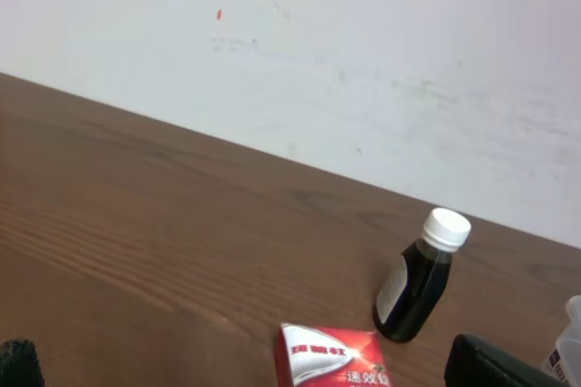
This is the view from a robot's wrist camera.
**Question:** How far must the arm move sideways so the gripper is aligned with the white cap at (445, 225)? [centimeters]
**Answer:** right 15.4

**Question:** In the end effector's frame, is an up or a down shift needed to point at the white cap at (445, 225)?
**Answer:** down

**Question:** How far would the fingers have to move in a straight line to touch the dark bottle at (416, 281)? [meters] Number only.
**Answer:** 0.273

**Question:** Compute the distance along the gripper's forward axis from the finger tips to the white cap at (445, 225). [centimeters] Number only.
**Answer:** 20.1

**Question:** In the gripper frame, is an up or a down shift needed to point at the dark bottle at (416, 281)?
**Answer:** down

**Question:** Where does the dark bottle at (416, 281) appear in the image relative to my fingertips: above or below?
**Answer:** above

